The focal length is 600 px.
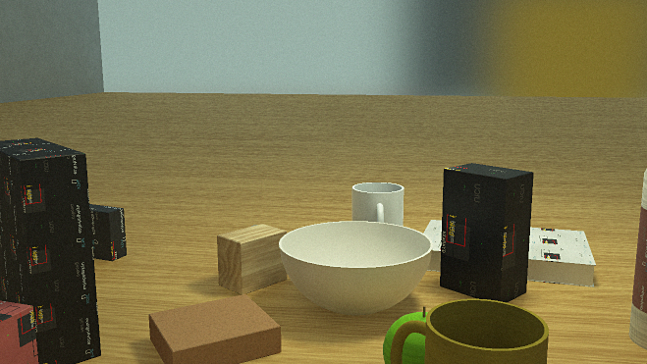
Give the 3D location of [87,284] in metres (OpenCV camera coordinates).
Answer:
(-0.237, 0.103, 0.616)

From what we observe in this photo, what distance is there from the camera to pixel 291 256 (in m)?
0.70

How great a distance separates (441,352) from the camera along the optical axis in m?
0.43

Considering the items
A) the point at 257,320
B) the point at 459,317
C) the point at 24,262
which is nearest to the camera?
the point at 459,317

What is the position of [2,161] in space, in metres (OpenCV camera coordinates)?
(-0.318, -0.021, 0.606)

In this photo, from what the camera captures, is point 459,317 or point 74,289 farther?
point 74,289

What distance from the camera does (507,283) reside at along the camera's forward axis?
0.75 metres

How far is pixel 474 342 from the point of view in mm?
502

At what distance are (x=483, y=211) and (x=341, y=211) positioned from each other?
501 mm

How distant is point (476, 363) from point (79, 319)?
0.41m

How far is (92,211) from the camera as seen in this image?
927mm

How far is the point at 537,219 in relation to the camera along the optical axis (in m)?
1.15

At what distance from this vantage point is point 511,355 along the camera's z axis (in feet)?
1.34

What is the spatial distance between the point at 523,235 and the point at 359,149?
1295 mm

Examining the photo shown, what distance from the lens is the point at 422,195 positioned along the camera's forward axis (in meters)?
1.35

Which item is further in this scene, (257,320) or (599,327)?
(599,327)

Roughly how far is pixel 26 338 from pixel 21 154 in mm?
174
